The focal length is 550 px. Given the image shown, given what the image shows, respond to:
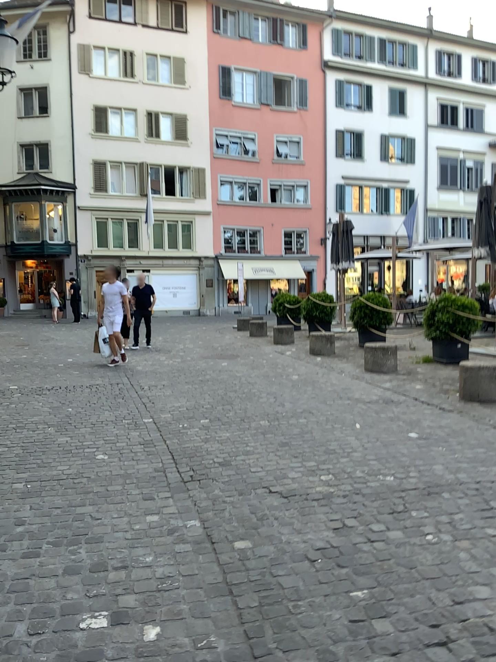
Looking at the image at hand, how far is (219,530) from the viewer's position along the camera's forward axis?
9.94ft

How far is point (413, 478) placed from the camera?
3.73 m

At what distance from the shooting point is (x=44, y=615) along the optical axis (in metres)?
2.24

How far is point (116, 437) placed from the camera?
16.0 ft

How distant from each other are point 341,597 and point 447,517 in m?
1.05

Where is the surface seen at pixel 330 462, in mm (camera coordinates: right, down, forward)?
(622, 1033, 4082)

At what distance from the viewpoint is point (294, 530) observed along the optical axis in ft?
9.85

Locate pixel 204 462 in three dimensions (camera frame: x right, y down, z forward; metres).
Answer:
(-0.33, 1.06, 4.17)

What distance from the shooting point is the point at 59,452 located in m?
4.42

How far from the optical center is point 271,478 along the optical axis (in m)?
3.81

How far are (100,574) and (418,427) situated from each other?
328cm

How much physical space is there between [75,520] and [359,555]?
5.25 ft

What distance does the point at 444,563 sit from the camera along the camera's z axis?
8.48ft

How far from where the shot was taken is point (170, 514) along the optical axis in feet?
10.6

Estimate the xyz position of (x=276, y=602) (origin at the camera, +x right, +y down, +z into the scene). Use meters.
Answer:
(0.13, 1.19, 2.34)
